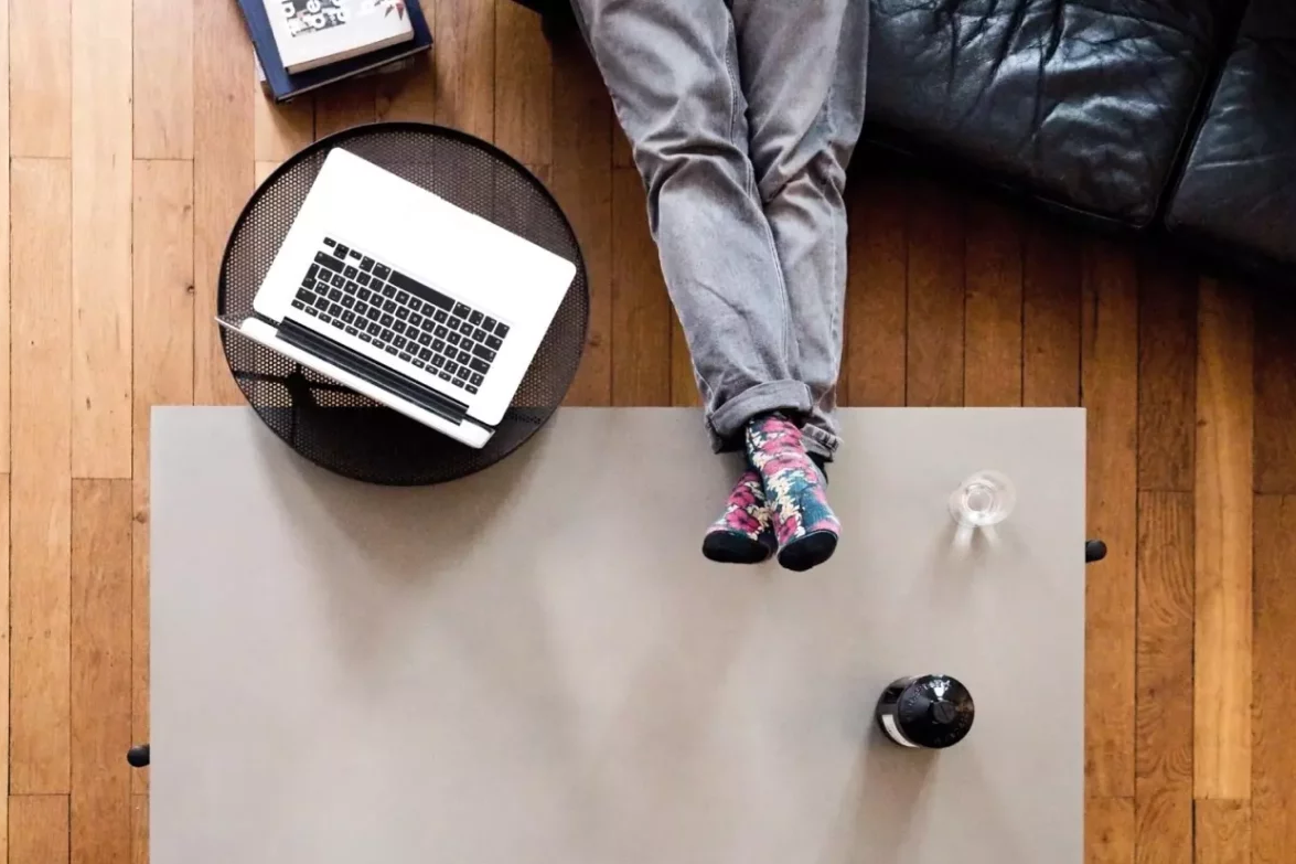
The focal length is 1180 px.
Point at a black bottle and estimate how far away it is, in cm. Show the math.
Position in the image: (927, 711)
Opposite edges: (877, 712), (973, 711)
Apparent size = √((973 - 877)² + (712 - 711)²) = 96 px
Actual size ≈ 11.9 cm
Distance from the camera = focal length · actual size / apparent size = 1180 · 11.9 / 96 = 146.3 cm
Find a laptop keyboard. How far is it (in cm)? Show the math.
Position in the image: (400, 317)
Opposite edges: (308, 270), (493, 361)
Apparent size = √((493 - 308)² + (361 - 270)²) = 206 px
Actual size ≈ 26.6 cm
Distance from the camera = focal length · actual size / apparent size = 1180 · 26.6 / 206 = 152.4 cm
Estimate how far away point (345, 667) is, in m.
1.574
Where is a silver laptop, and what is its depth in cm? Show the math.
Position in the image: (407, 298)
Opposite edges: (285, 245), (533, 351)
Apparent size = √((533 - 285)² + (351 - 245)²) = 270 px
Actual size ≈ 34.8 cm
Distance from the camera = focal length · actual size / apparent size = 1180 · 34.8 / 270 = 152.1 cm
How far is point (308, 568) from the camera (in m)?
1.574
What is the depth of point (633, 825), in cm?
158.9
